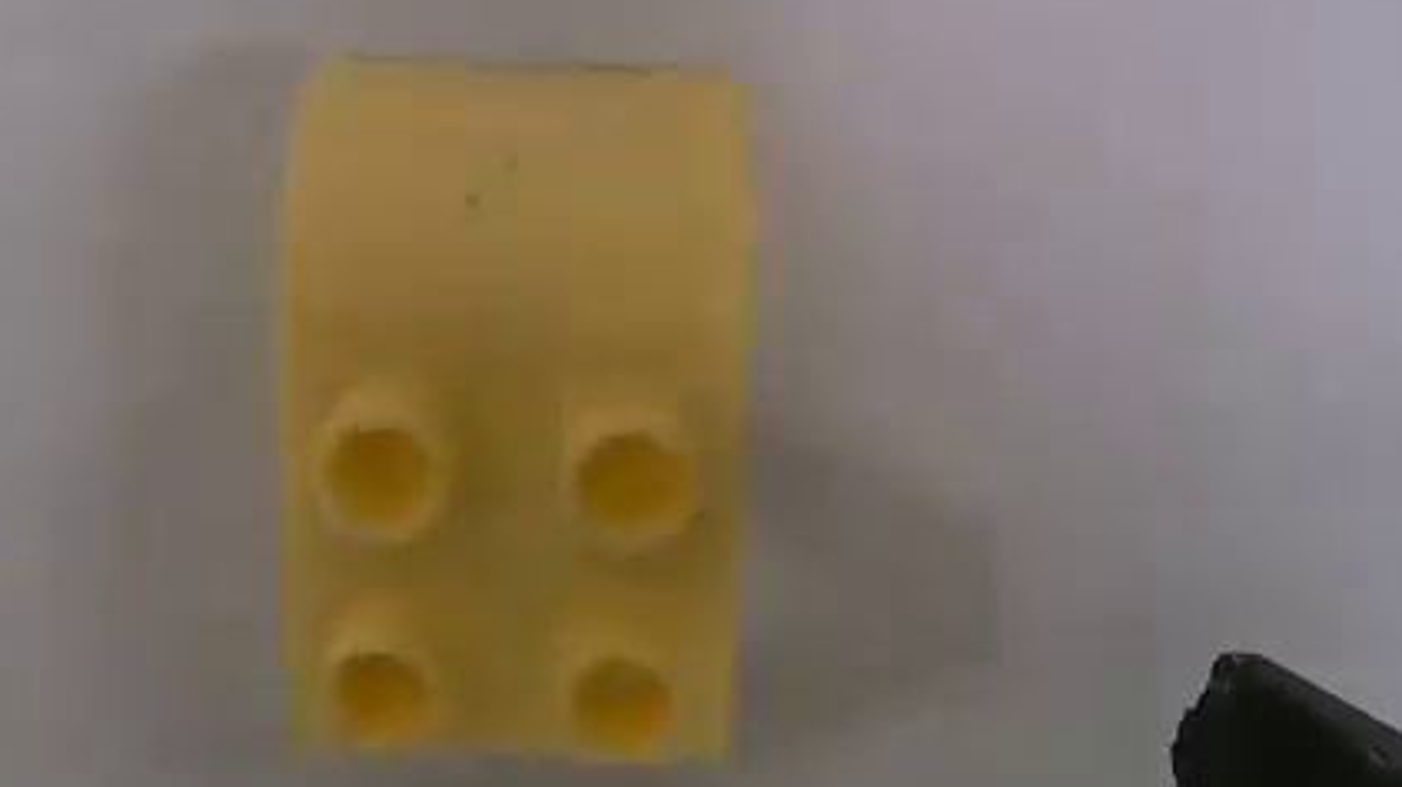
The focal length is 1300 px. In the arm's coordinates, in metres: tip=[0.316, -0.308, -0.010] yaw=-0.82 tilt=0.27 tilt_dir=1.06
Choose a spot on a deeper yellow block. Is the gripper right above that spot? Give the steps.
Deeper yellow block: pixel (513, 244)
Spot straight below the gripper: (553, 725)
Offset right in the picture ≈ -0.001 m
Offset up in the picture ≈ 0.037 m
Picture right, in the arm's axes = (cos(yaw), sin(yaw)) = (cos(-0.82), sin(-0.82)) = (0.682, -0.731)
Picture up, in the arm's axes = (-sin(yaw), cos(yaw)) = (0.731, 0.682)
Move = offset right × picture right + offset up × picture up = -0.001 × (0.682, -0.731) + 0.037 × (0.731, 0.682) = (0.026, 0.026) m
Target = tip + move = (0.316, -0.308) + (0.026, 0.026) = (0.342, -0.282) m
Distance to move = √(0.026² + 0.026²) = 0.037 m
Lined up (within 0.02 m)? 0.037 ≥ 0.02, so no
